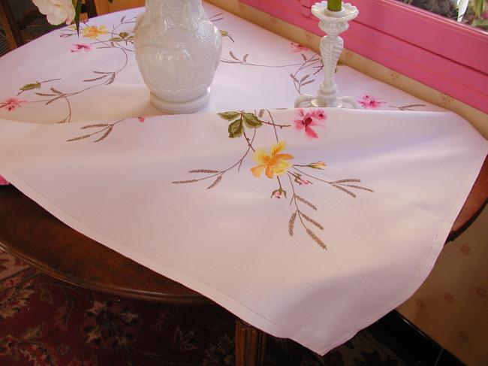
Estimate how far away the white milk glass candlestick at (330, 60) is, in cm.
83.0
